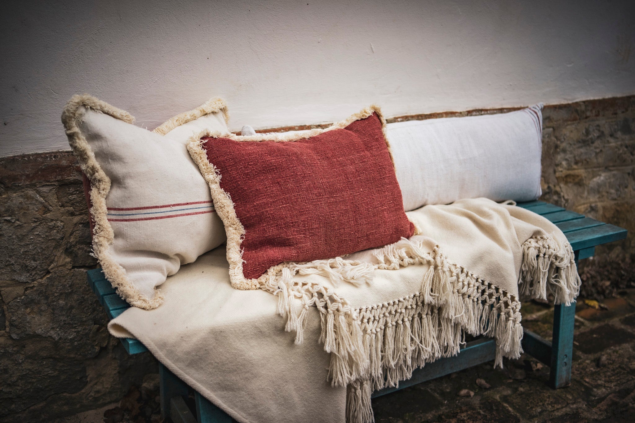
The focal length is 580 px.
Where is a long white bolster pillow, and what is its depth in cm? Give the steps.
Position in the image: (468, 158)
Edge pixels: (395, 164), (541, 149)
Apparent size = sqrt((541 - 395)^2 + (164 - 149)^2) = 147 px
Actual size ≈ 51.7 cm
Distance = focal length * actual size / apparent size = 580 * 51.7 / 147 = 204.0 cm
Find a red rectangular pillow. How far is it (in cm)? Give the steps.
Position in the image: (302, 194)
Edge pixels: (215, 203), (397, 184)
Apparent size = sqrt((397 - 215)^2 + (203 - 184)^2) = 183 px
Actual size ≈ 50.6 cm
Distance = focal length * actual size / apparent size = 580 * 50.6 / 183 = 160.4 cm
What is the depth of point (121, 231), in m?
1.475
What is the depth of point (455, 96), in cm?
236.2
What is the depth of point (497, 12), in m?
2.356
